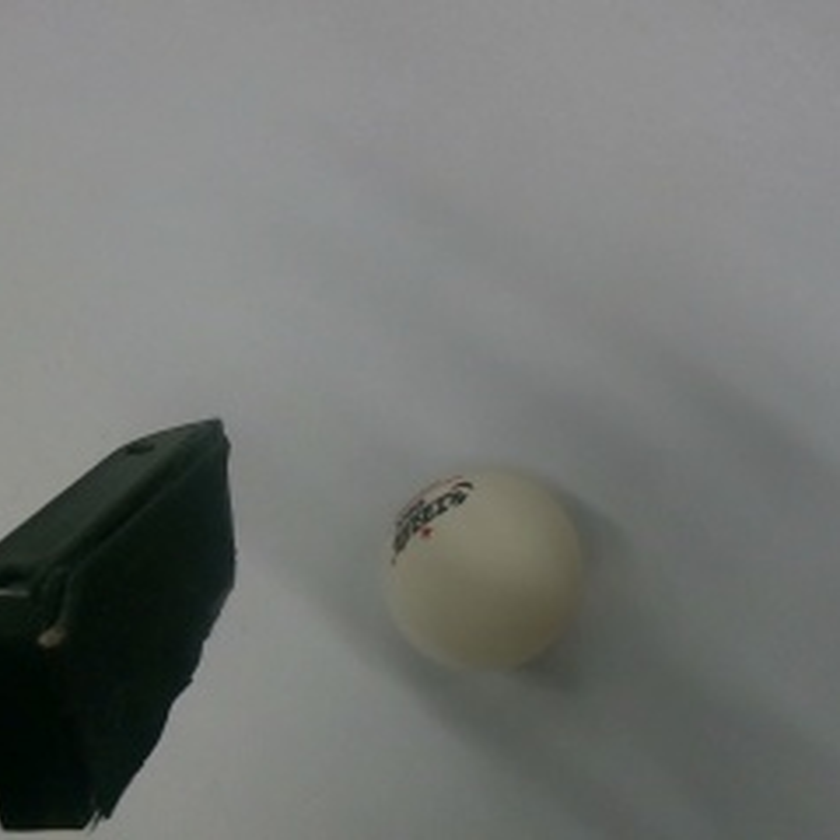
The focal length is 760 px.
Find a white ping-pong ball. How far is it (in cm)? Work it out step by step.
Location: (481, 565)
Edges: (484, 470), (484, 670)
Apparent span = 670 - 470 = 200 px
Actual span: about 3.7 cm
Depth = focal length * actual span / apparent span = 760 * 3.7 / 200 = 14.1 cm
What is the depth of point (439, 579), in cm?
13.8
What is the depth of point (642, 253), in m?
0.203
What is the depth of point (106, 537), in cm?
6.7
